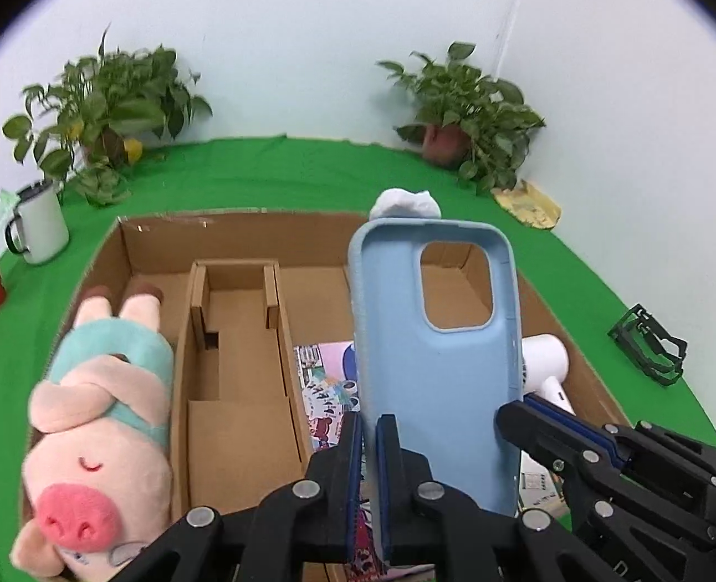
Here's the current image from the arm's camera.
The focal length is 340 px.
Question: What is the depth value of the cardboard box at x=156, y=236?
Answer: 294 mm

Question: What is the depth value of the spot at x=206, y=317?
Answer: 233 mm

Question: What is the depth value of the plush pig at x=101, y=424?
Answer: 111 mm

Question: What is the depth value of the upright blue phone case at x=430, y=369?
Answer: 130 mm

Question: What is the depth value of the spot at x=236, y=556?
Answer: 56 mm

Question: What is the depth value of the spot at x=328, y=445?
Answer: 183 mm

